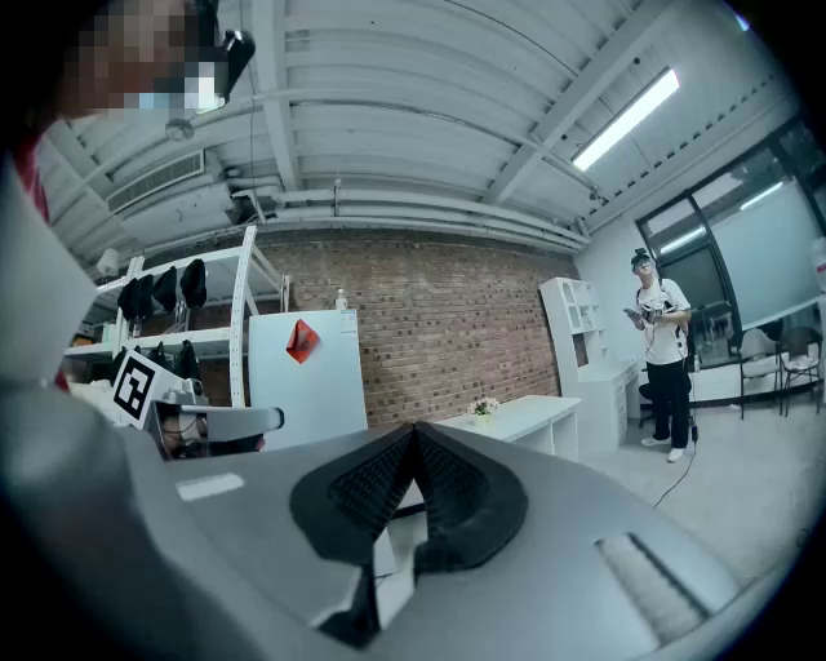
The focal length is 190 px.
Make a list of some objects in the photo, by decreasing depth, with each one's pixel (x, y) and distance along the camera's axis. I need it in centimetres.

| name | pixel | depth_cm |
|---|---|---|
| flower arrangement | [487, 406] | 118.6 |
| white desk | [549, 425] | 111.2 |
| red cloth | [303, 340] | 79.0 |
| white refrigerator | [322, 398] | 76.0 |

